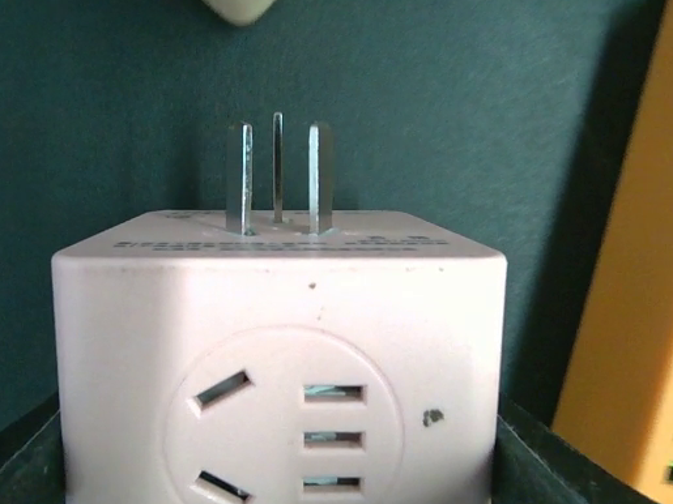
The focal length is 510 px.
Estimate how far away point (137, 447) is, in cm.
7.0
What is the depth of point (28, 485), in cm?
6.6
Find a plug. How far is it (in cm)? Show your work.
Position in the image: (279, 372)
Endpoints: (56, 325), (501, 325)
Apparent span = 501 - 56 = 445 px
Real span ≈ 6.1 cm
Distance from the camera = focal length · real span / apparent span = 510 · 6.1 / 445 = 7.0 cm
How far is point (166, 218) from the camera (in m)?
0.113
